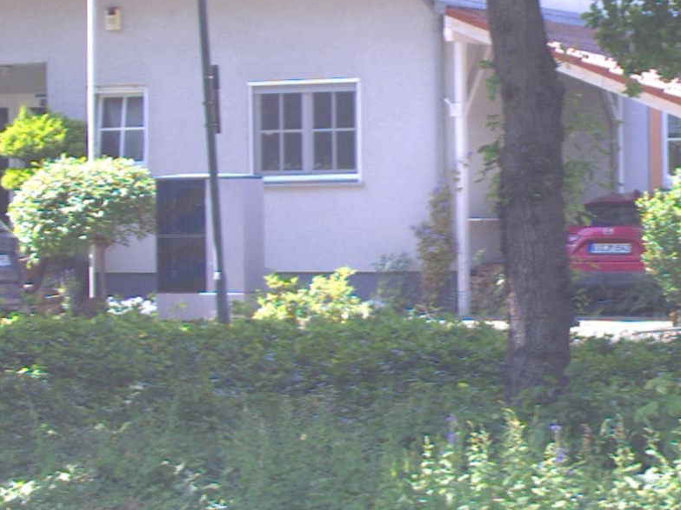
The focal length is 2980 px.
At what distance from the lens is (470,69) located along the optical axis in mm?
34763

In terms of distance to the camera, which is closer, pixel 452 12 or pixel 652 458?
pixel 652 458

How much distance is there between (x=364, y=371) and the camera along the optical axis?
755 inches

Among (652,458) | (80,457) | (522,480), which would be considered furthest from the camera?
(80,457)

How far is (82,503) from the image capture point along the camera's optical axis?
1329 centimetres

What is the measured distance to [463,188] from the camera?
3461 cm

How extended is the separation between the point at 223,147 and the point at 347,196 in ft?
5.79

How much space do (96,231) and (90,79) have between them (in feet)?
14.1

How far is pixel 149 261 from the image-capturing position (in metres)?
36.7

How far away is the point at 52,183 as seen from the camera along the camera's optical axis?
3381 centimetres

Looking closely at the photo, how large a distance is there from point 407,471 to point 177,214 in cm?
2159

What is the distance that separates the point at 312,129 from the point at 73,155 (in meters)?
2.94

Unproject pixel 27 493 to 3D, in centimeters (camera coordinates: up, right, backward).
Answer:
(-110, -145, -1391)

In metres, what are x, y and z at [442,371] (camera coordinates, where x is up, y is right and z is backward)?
(-0.75, 0.65, -19.13)

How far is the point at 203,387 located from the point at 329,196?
56.8ft

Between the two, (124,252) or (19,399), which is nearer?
(19,399)

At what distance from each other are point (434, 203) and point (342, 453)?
20.9m

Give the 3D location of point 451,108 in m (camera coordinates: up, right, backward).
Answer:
(1.72, 1.30, -34.95)

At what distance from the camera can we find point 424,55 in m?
35.1

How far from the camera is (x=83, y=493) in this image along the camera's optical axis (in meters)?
13.4

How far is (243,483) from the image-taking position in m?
13.4

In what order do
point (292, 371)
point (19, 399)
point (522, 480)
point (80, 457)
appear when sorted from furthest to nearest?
point (292, 371), point (19, 399), point (80, 457), point (522, 480)

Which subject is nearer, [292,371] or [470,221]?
[292,371]
